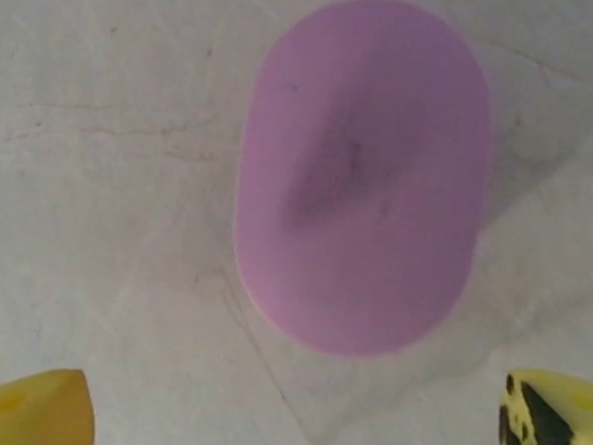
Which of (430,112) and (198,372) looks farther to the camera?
(198,372)

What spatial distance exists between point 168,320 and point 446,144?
0.071 m

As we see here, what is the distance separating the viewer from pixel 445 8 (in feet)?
0.394

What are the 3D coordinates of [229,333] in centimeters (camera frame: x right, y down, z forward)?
(-1.4, 2.3, 13.4)

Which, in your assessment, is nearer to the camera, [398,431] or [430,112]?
[430,112]

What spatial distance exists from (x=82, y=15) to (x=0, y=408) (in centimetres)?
8.3

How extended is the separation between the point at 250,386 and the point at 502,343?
0.172 ft

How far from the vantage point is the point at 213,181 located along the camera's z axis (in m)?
0.130

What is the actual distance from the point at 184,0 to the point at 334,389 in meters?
0.086

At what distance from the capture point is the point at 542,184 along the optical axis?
0.123 metres

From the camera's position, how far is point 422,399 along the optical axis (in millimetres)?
131

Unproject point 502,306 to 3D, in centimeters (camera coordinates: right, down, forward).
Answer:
(4.1, 1.6, 12.7)

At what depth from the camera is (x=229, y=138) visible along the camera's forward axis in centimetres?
12.8

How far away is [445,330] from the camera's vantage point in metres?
0.129

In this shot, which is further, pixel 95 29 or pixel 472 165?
pixel 95 29

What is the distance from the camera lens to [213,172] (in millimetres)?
130

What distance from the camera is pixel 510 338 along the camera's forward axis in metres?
0.128
